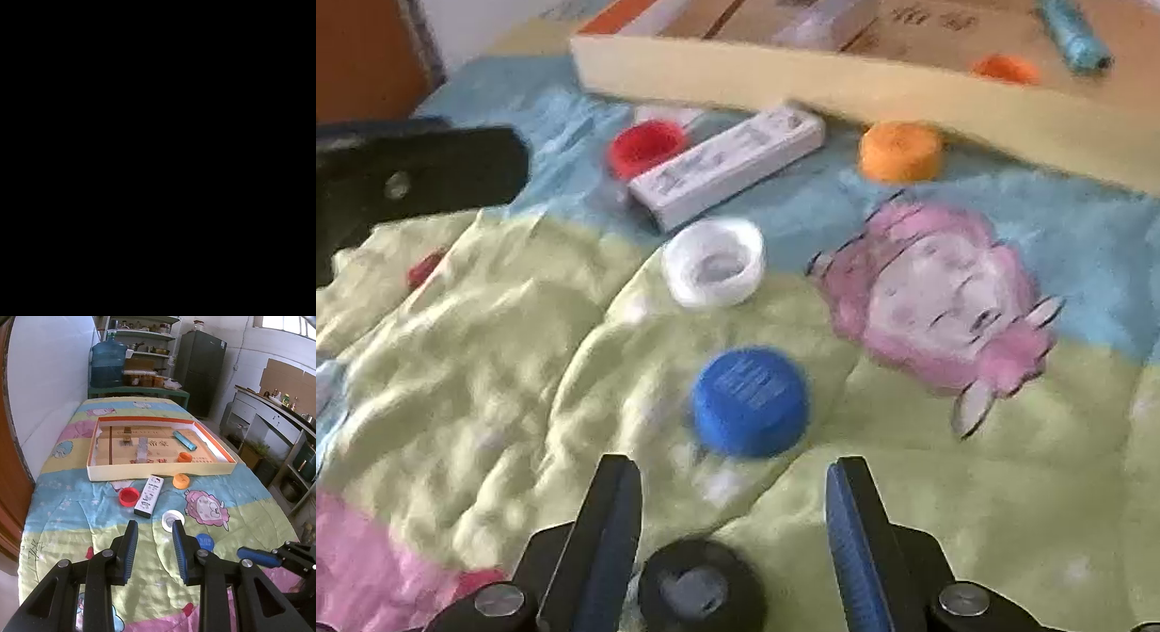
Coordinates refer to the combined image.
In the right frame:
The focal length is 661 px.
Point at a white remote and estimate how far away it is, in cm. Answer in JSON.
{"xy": [728, 165], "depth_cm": 23.7}
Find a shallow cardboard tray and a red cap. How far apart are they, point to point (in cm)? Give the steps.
Shallow cardboard tray: at (899, 90), depth ≈ 23.7 cm
Red cap: at (646, 146), depth ≈ 25.9 cm
Offset across the image ≈ 9.9 cm
Depth offset = 25.9 − 23.7 = 2.2 cm
Straight-line distance = √(offset across the image² + depth offset²) = √(9.9² + 2.2²) = 10.1 cm
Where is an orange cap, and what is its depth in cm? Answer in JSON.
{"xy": [899, 149], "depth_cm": 22.9}
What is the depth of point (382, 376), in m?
0.200
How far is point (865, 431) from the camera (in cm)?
16.9
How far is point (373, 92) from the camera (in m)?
0.308
